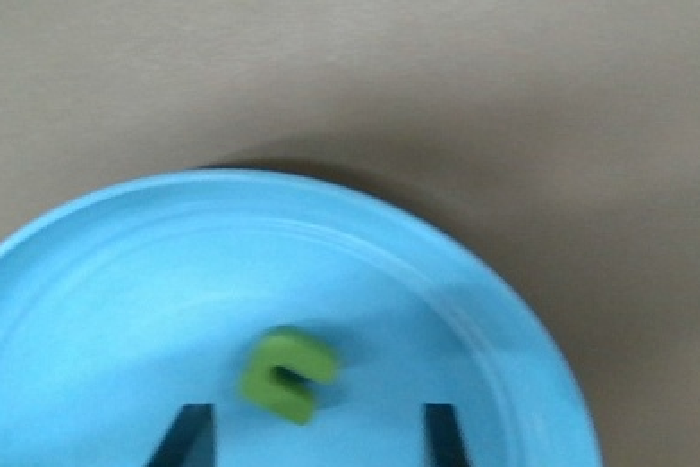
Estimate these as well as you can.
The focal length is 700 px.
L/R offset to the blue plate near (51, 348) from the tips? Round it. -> Probably 8 cm left.
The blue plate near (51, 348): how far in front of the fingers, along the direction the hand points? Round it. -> Close to 4 cm.
